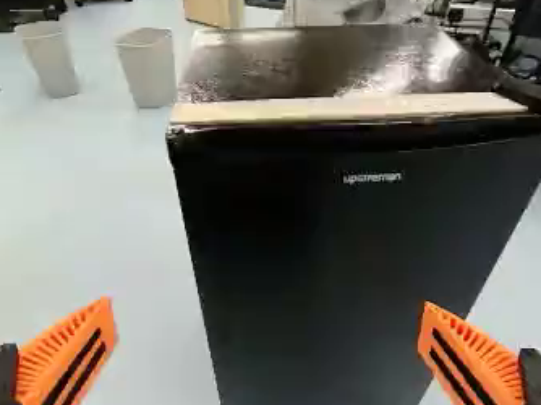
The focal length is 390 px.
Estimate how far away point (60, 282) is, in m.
1.30
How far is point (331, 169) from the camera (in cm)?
46.2
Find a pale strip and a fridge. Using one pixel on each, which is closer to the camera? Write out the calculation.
Pale strip: pixel (345, 109), depth ≈ 47.5 cm
Fridge: pixel (339, 281), depth ≈ 59.8 cm
Compare the depths: 47.5 < 59.8
Closer to the camera: pale strip
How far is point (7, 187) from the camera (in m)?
1.73
